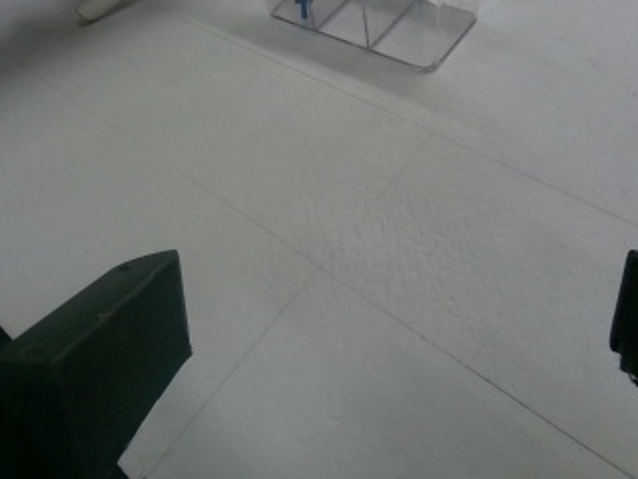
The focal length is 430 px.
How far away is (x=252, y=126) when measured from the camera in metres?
0.246

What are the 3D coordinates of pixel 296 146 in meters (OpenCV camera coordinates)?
(-0.012, -0.049, 0.233)

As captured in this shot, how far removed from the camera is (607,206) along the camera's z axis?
0.181 meters

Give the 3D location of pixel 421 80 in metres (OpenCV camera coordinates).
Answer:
(0.058, -0.089, 0.239)

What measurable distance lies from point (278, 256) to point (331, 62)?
130mm

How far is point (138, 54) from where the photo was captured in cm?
29.9

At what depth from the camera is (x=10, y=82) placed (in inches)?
12.21

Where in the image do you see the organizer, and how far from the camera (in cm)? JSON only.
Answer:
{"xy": [385, 22], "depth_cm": 26.8}

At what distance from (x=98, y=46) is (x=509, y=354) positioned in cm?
32.4

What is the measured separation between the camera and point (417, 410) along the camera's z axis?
6.25 inches

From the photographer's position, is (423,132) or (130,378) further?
(423,132)

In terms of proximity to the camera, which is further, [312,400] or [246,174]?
[246,174]

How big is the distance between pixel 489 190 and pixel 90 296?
173 mm

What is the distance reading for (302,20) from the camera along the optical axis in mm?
283

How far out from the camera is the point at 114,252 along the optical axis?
22.3cm

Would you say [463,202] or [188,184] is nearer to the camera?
[463,202]

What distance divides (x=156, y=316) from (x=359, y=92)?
0.648 feet

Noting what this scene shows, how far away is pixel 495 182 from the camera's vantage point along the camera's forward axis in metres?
0.198
